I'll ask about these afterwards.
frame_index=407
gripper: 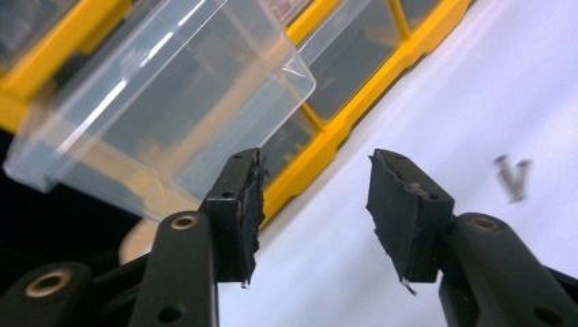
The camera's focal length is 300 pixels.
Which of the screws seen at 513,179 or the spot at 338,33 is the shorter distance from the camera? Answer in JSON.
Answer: {"result": "screws seen at 513,179"}
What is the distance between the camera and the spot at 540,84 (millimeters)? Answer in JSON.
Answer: {"result_mm": 218}
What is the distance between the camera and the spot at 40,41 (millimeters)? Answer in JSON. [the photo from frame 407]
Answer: {"result_mm": 156}
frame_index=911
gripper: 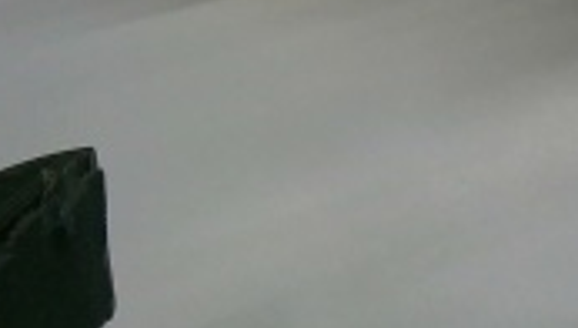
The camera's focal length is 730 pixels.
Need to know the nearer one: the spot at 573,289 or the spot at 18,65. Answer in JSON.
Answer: {"result": "spot at 573,289"}
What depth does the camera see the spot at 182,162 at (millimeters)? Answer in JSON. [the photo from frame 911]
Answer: {"result_mm": 224}
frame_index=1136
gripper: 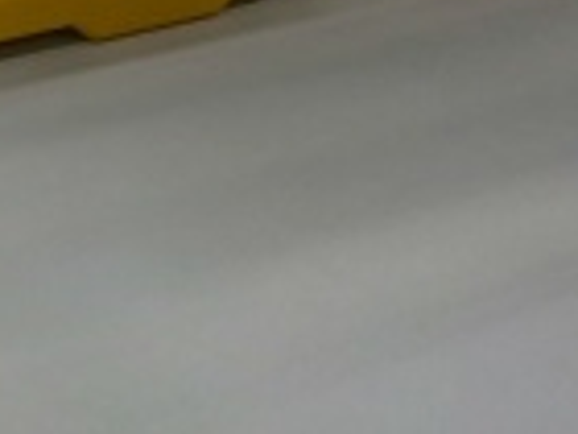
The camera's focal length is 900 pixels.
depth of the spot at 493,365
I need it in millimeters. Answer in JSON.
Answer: {"result_mm": 222}
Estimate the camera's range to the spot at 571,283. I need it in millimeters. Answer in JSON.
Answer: {"result_mm": 248}
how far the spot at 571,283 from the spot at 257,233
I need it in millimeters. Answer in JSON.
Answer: {"result_mm": 81}
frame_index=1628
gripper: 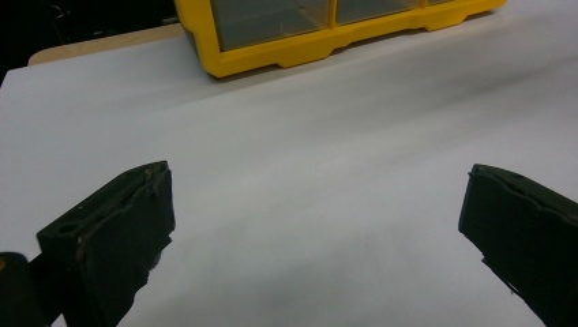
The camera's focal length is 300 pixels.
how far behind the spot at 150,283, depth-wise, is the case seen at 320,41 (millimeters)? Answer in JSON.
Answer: {"result_mm": 138}
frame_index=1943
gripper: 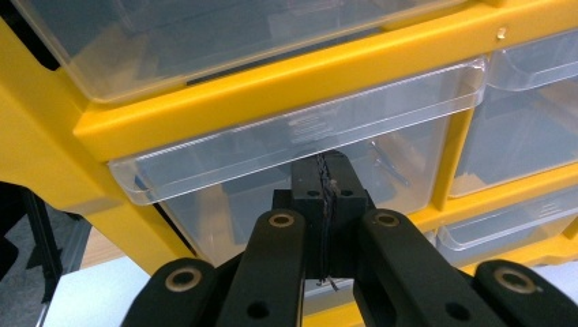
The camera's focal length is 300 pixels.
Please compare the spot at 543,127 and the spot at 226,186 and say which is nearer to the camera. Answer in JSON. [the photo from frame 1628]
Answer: {"result": "spot at 226,186"}
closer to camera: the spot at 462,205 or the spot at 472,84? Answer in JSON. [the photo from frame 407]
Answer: {"result": "spot at 462,205"}
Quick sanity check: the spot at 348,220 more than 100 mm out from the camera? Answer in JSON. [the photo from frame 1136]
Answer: {"result": true}
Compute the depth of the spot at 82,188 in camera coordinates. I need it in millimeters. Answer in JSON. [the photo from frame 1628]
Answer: {"result_mm": 199}
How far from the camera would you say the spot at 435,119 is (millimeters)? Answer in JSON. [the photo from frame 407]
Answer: {"result_mm": 251}
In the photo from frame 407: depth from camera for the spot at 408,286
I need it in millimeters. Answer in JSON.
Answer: {"result_mm": 188}
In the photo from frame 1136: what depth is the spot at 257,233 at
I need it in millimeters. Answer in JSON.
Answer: {"result_mm": 245}
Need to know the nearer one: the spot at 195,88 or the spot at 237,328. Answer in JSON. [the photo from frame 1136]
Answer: {"result": "spot at 237,328"}
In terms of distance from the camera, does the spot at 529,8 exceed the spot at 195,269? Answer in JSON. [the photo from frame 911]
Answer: {"result": true}
